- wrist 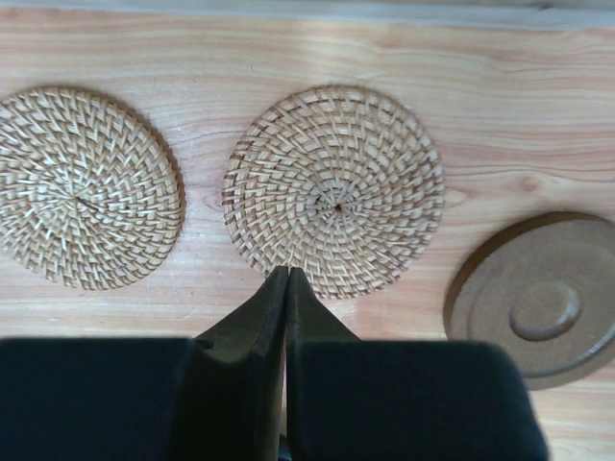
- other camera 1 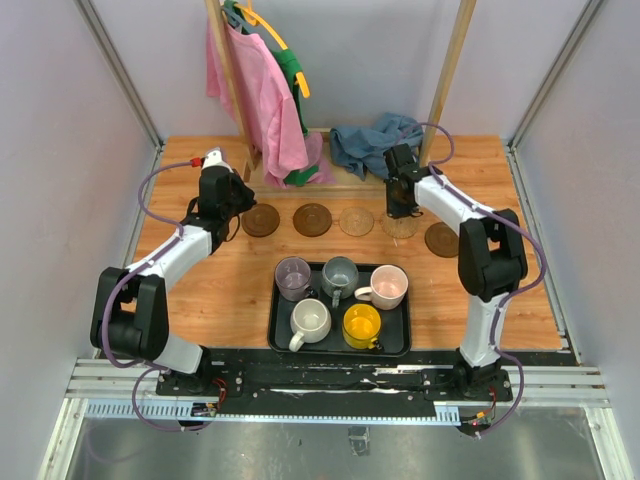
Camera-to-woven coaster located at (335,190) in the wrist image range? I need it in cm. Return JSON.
{"answer_cm": 18.0}

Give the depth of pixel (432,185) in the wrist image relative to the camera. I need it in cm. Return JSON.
{"answer_cm": 17.9}

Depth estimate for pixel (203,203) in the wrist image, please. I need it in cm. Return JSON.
{"answer_cm": 18.4}

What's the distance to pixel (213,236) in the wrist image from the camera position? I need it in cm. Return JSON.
{"answer_cm": 19.2}

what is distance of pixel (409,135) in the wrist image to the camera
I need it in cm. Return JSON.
{"answer_cm": 16.9}

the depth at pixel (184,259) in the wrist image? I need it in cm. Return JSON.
{"answer_cm": 19.7}

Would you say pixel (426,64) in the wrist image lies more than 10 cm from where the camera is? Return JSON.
{"answer": true}

